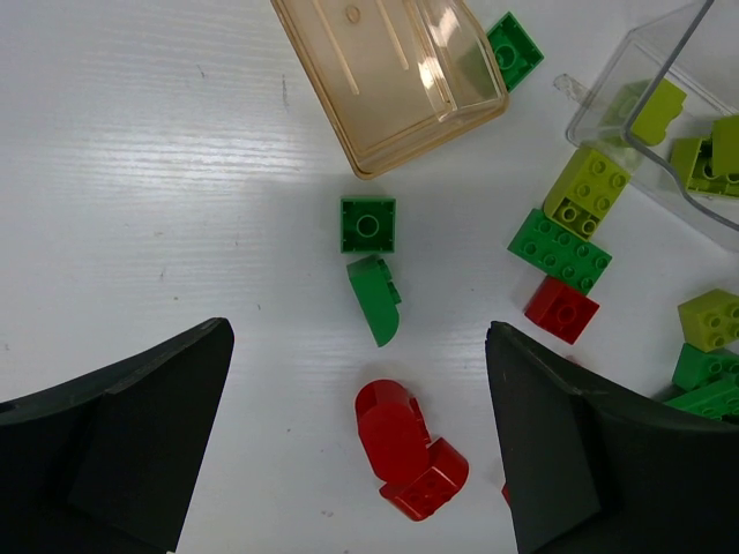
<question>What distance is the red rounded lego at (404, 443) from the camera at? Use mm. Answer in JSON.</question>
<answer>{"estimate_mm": 291}</answer>
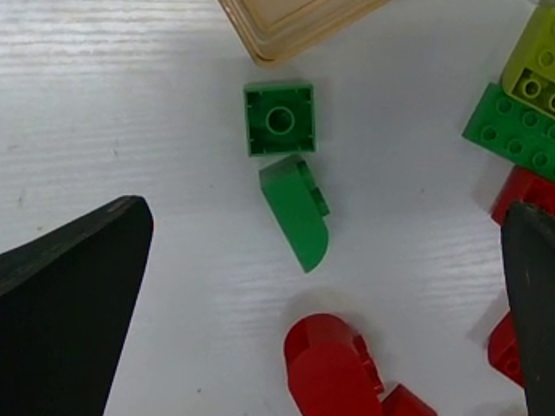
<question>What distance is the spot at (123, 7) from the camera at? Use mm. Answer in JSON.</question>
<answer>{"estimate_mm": 288}</answer>
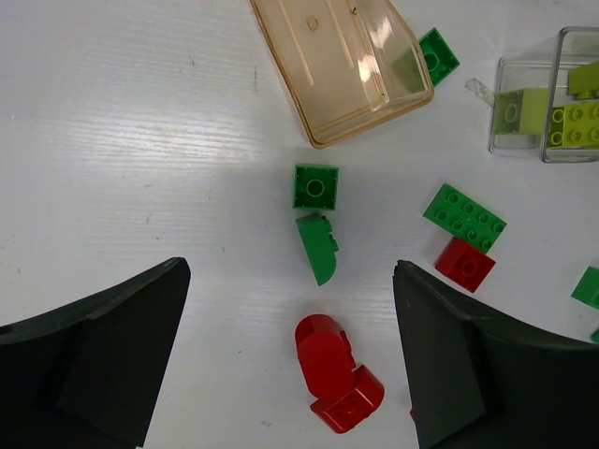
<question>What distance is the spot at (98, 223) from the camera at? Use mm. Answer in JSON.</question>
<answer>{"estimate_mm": 280}</answer>
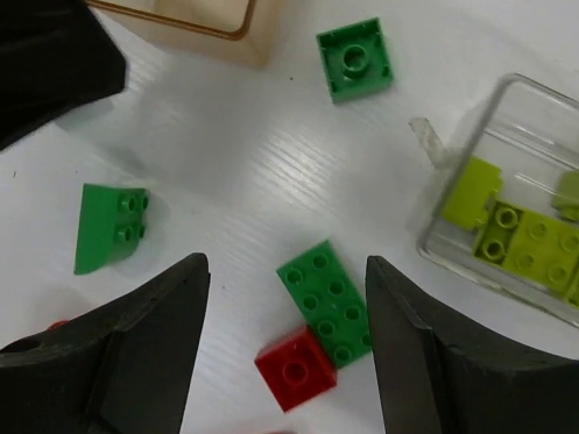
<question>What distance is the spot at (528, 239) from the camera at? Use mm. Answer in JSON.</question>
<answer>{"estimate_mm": 214}</answer>
